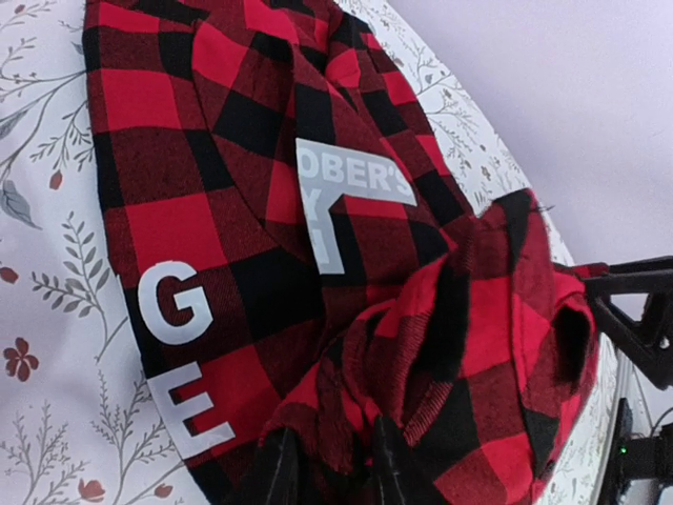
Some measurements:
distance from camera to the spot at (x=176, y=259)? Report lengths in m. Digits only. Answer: 0.142
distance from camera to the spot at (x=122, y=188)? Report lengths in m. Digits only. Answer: 0.137
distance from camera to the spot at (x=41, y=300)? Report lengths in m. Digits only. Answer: 0.116
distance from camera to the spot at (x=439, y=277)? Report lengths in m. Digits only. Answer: 0.118
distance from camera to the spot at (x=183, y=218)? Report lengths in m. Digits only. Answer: 0.149
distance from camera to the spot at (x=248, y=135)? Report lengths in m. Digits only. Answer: 0.181
